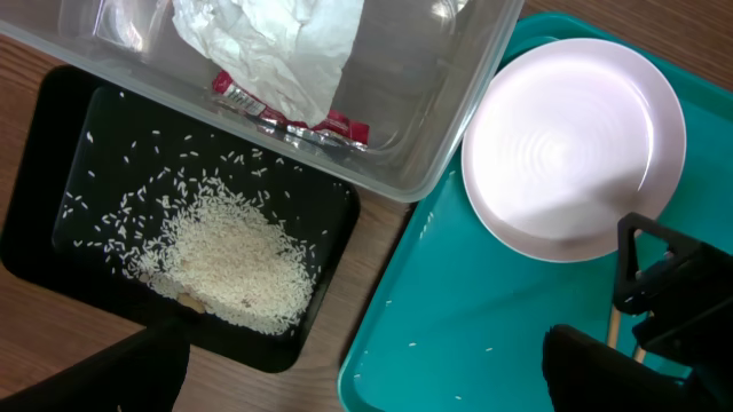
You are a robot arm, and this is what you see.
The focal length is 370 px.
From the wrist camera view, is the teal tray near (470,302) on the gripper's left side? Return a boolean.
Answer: False
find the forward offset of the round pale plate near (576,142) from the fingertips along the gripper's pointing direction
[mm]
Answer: Around 247 mm.
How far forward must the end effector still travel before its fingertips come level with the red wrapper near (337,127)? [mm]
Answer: Around 215 mm.
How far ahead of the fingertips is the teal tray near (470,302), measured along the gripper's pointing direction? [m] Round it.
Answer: Around 0.21 m.
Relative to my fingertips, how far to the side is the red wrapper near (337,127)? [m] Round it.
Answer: Left by 0.02 m.
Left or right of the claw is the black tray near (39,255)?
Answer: Left.
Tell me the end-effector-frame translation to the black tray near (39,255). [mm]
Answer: Left by 303 mm; down by 118 mm; forward by 214 mm.
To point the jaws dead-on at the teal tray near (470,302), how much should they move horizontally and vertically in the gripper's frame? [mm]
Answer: Right by 98 mm; down by 165 mm.
